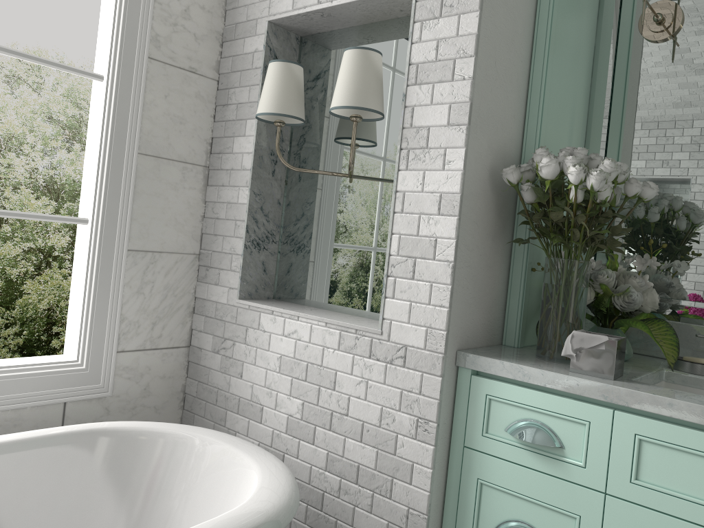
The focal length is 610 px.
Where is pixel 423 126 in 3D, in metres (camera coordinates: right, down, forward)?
(0.22, -0.34, 1.87)

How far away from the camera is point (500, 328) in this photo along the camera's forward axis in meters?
2.03

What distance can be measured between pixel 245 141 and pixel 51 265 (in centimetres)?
566

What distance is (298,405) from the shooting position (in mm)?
2118

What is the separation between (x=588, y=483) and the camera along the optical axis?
1.55 meters

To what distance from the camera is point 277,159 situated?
8.06 ft

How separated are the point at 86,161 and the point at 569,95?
177 cm

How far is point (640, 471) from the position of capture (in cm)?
148

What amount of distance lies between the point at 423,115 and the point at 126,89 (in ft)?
3.69

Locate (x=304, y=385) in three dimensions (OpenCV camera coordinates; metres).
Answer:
(-0.17, 0.51, 2.11)

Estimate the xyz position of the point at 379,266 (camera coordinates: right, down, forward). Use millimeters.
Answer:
(99, 100, 2163)

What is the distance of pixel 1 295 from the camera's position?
6711mm

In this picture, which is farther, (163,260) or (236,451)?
(163,260)

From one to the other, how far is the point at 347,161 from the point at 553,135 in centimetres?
74

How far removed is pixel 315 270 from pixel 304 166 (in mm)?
423

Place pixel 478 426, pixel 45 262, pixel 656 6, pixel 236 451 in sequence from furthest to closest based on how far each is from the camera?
pixel 45 262 > pixel 656 6 > pixel 236 451 > pixel 478 426

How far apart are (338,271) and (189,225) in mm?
673

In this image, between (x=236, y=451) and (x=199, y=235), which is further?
(x=199, y=235)

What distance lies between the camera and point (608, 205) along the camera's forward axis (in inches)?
67.0

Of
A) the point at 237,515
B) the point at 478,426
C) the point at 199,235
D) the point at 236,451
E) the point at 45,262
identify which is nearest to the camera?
the point at 237,515

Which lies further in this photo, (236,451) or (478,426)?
(236,451)

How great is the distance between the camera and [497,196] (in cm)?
194

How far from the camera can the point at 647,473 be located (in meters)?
1.47
